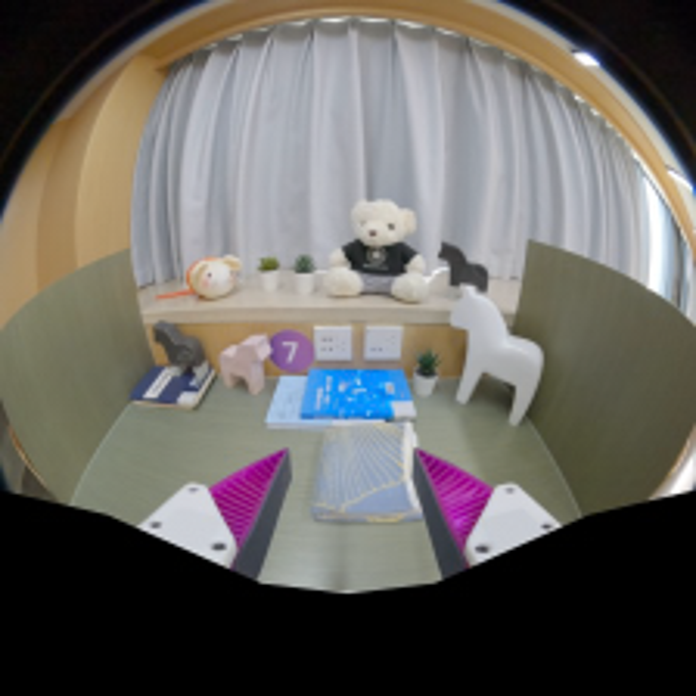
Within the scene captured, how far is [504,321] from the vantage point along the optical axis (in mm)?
621

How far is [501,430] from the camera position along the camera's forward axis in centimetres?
51.3

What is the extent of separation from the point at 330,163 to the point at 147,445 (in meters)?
1.010

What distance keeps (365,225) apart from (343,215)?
1.150ft

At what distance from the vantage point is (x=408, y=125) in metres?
0.697

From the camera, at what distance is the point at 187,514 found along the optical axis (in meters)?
0.073

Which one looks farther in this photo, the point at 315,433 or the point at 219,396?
the point at 219,396

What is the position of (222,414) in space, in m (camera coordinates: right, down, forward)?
(-0.291, 0.156, 0.565)

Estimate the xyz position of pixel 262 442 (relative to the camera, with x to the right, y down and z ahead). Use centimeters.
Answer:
(-17.1, 19.0, 50.0)

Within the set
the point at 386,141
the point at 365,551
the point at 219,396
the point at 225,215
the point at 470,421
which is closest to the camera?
the point at 365,551

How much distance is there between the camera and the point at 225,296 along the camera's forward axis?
0.701m

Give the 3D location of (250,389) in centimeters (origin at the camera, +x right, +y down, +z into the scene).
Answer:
(-24.0, 10.4, 62.9)

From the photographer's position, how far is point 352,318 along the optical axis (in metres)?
0.628

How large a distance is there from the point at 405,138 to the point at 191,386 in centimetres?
106.8

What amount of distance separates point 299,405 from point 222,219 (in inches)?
31.45

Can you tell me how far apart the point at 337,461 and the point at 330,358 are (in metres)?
0.279

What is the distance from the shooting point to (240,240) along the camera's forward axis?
2.739ft

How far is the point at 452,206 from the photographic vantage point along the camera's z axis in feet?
2.980

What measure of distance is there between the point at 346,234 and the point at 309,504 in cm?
85.2

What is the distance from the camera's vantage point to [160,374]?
25.28 inches

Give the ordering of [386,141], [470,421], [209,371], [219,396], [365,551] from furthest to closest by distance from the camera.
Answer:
[386,141]
[209,371]
[219,396]
[470,421]
[365,551]

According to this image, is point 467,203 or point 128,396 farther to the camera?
point 467,203

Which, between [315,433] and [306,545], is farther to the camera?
[315,433]
